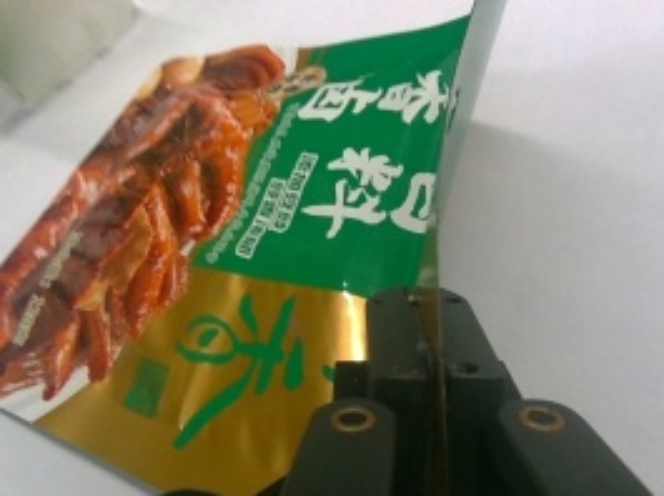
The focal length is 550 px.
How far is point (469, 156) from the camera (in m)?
0.190
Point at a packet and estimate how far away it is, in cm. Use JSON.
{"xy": [156, 329], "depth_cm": 16.6}
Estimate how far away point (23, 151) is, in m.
0.236
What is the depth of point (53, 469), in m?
0.161
